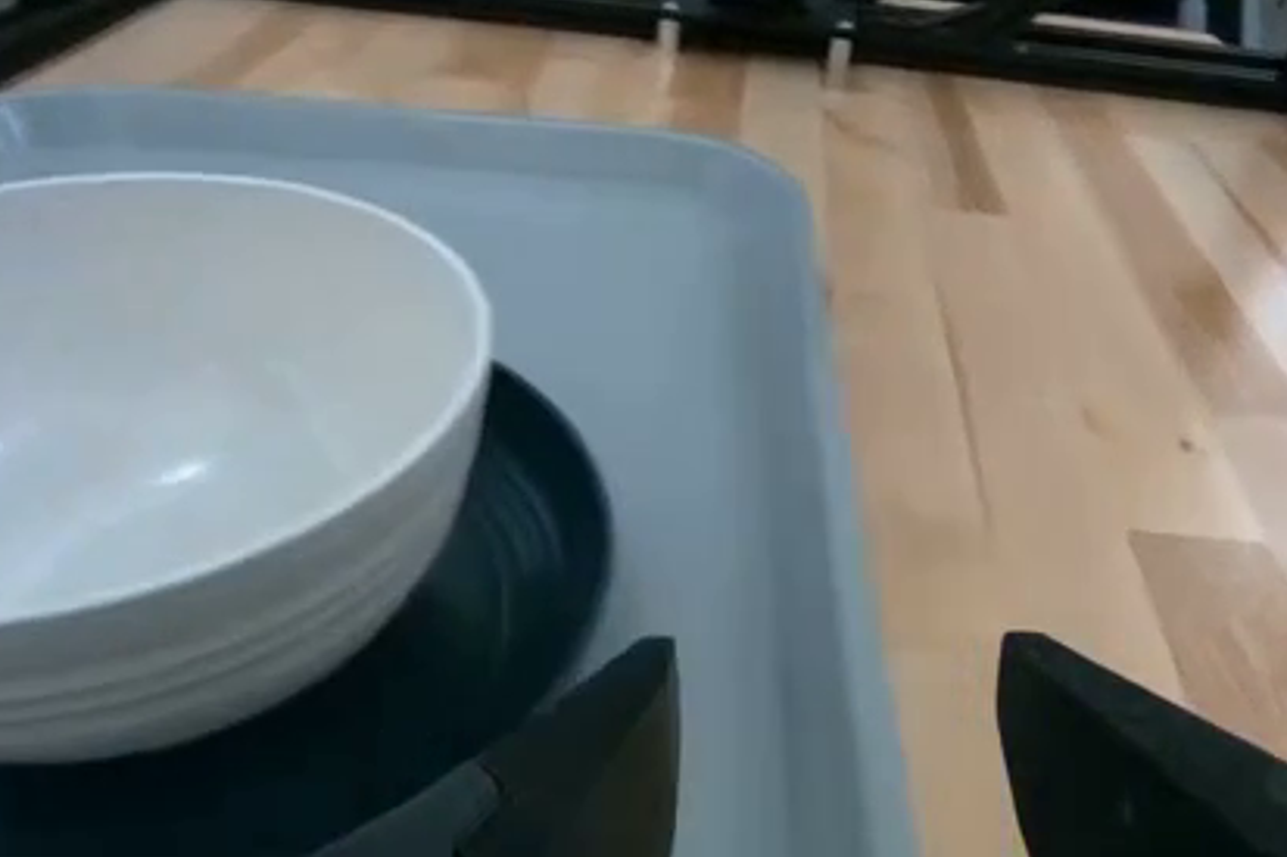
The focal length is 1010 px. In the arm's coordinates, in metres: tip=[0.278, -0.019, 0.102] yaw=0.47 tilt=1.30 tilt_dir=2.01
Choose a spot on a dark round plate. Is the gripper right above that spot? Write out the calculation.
Dark round plate: pixel (534, 528)
Going straight down, the gripper lands: below the image
Error right in the image ~ -0.059 m
Error up in the image ~ 0.129 m
Image right, in the arm's axes = (cos(yaw), sin(yaw)) = (cos(0.47), sin(0.47)) = (0.892, 0.453)
Image up, in the arm's axes = (-sin(yaw), cos(yaw)) = (-0.453, 0.892)
Move = error right * image right + error up * image up = -0.059 * (0.892, 0.453) + 0.129 * (-0.453, 0.892) = (-0.111, 0.088) m
Goal = tip + move = (0.278, -0.019) + (-0.111, 0.088) = (0.167, 0.069) m
Length of the move = sqrt((-0.111)**2 + 0.088**2) = 0.142 m
Lined up (within 0.02 m)? 0.142 >= 0.02, so no
